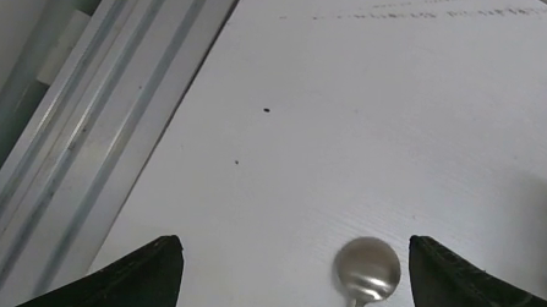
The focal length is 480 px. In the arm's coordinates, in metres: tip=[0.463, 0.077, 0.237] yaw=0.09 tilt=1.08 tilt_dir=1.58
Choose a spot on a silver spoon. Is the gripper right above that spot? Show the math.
Silver spoon: at (365, 263)
Spot straight below the gripper: (257, 268)
Gap right in the image ≈ 0.082 m
Gap up in the image ≈ 0.003 m
Image right, in the arm's axes = (cos(yaw), sin(yaw)) = (cos(0.09), sin(0.09)) = (0.996, 0.090)
Image up, in the arm's axes = (-sin(yaw), cos(yaw)) = (-0.090, 0.996)
Move = gap right × image right + gap up × image up = 0.082 × (0.996, 0.090) + 0.003 × (-0.090, 0.996) = (0.081, 0.010) m
Goal = tip + move = (0.463, 0.077) + (0.081, 0.010) = (0.544, 0.087) m
Distance to move = √(0.081² + 0.010²) = 0.082 m
Lined up (within 0.02 m)? 0.082 ≥ 0.02, so no
